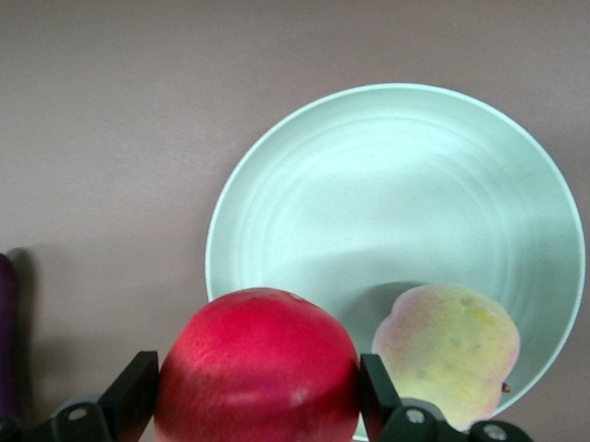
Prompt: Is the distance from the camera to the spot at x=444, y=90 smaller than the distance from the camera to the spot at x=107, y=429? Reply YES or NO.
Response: NO

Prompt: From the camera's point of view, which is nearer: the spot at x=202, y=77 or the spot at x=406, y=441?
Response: the spot at x=406, y=441

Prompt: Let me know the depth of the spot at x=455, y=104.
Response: 23.2 centimeters

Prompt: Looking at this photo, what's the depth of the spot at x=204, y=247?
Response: 27.8 centimeters

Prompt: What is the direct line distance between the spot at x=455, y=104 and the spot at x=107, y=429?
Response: 23.0 centimeters

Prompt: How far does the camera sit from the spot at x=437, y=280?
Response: 26.3 centimeters

